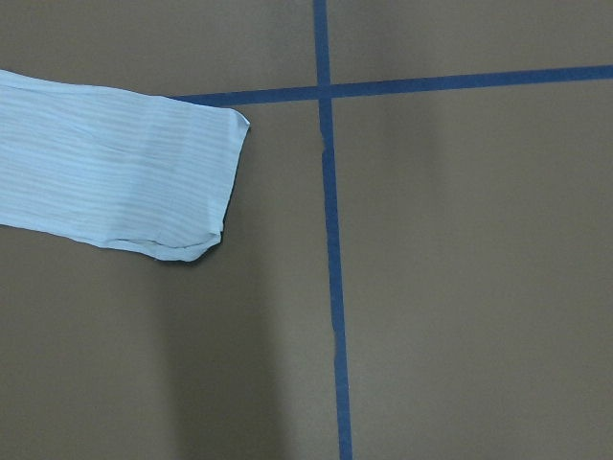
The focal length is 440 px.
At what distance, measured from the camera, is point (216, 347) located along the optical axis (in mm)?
350

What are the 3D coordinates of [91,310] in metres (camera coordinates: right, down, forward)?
(-0.172, 0.065, 0.352)

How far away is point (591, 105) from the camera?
0.33m

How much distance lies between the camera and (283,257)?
34.5 cm

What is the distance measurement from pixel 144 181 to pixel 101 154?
40 mm

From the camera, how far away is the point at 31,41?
1.135 ft

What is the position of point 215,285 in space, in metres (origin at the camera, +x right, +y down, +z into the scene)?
(-0.072, 0.044, 0.348)

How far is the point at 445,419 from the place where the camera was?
1.133 feet

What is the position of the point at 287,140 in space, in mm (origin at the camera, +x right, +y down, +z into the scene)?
(-15, -68, 342)

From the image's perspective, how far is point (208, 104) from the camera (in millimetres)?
343

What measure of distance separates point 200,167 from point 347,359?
188 millimetres

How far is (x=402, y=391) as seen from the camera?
0.35 metres

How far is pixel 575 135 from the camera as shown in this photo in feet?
1.09

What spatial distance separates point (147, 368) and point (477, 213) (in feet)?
0.94

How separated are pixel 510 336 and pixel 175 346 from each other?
0.26m

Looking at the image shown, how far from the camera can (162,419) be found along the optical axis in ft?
1.16

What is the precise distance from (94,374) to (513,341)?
0.33 m

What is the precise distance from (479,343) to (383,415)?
93 millimetres
